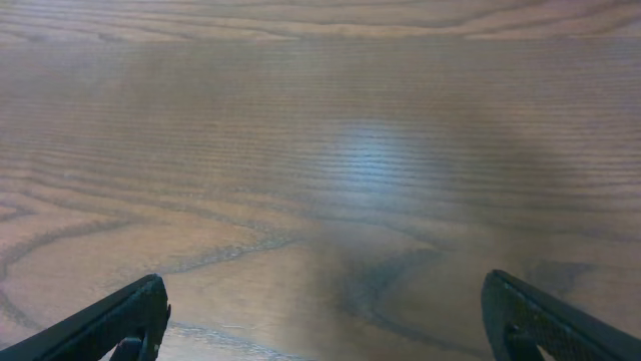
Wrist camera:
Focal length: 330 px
Out of the surface at (111,65) and the surface at (553,232), the one further from the camera is the surface at (111,65).
The surface at (351,171) sits 8.5 inches from the camera.
By my estimate, the surface at (558,67) is 9.3 inches from the camera.
The image puts the surface at (442,168) at a depth of 8.2 inches.
